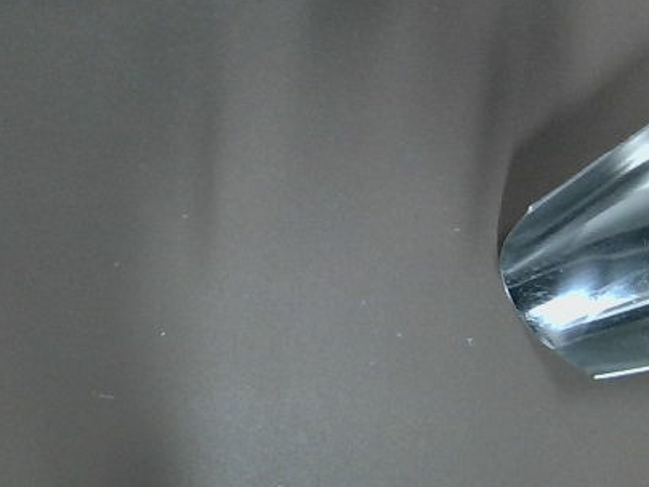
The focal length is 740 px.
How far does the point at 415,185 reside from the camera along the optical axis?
271 millimetres

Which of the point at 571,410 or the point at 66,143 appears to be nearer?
the point at 66,143

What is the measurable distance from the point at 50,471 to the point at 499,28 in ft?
0.77

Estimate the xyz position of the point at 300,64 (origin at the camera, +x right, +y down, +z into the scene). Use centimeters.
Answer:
(-0.8, -6.2, 26.2)

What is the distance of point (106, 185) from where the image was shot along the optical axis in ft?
0.87

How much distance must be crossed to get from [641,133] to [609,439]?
0.12 meters

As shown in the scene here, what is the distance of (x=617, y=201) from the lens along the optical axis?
254 mm

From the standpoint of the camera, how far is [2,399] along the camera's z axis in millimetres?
275

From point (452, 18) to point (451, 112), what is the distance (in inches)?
1.27

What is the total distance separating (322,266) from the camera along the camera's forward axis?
0.899 feet

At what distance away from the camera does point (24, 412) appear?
0.28 meters

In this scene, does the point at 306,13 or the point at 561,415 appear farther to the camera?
the point at 561,415

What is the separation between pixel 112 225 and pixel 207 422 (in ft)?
0.27

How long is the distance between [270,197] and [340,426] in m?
0.09

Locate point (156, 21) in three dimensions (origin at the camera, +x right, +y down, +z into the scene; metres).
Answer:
(-0.058, -0.076, 0.257)

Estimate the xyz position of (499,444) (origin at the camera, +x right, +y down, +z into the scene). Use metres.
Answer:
(0.069, 0.079, 0.289)

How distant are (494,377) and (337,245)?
0.08m

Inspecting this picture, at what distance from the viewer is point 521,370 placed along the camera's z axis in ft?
0.94

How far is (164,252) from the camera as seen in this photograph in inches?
10.61

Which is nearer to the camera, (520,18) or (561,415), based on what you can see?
(520,18)

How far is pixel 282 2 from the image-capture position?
259mm
